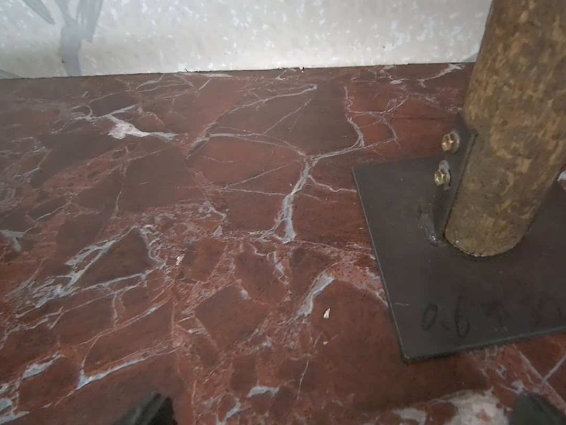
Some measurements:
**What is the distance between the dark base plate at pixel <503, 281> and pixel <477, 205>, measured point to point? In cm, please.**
Around 4.9 centimeters.

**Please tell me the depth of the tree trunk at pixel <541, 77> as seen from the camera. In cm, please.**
Around 12.2 centimeters.

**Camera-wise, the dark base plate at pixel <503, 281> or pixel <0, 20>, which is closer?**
The dark base plate at pixel <503, 281>.

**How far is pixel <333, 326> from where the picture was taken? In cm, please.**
Around 19.6 centimeters.

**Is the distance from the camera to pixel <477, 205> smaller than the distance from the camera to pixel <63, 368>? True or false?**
True.

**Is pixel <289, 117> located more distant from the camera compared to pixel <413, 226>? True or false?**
True.

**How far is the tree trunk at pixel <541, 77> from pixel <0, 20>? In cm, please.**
Around 54.2 centimeters.

